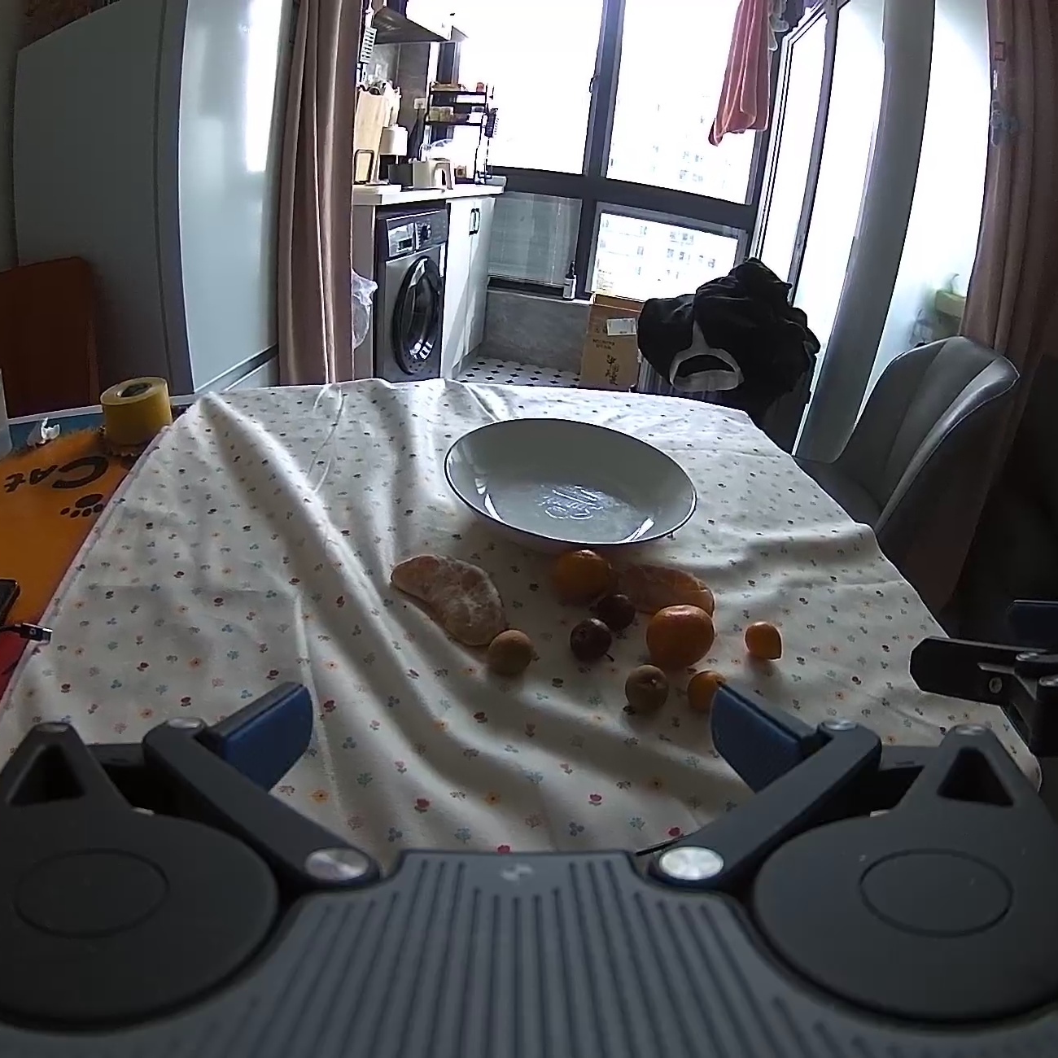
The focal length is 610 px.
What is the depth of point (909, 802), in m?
0.06
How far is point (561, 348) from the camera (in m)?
2.96
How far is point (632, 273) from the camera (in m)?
2.88
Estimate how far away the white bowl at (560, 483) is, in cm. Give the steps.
Physical size ≈ 20.9 cm
Opposite edges: (448, 482), (691, 482)
Size in pixels = 691 − 448 = 243 px
Distance = focal length × physical size ÷ size in pixels = 610 × 20.9 ÷ 243 = 52.5 cm
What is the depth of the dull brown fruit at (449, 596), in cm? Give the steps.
Physical size ≈ 4.6 cm
Opposite edges: (432, 617), (477, 566)
Size in pixels = √((477 − 432)² + (617 − 566)²) = 68 px
Distance = focal length × physical size ÷ size in pixels = 610 × 4.6 ÷ 68 = 41.3 cm
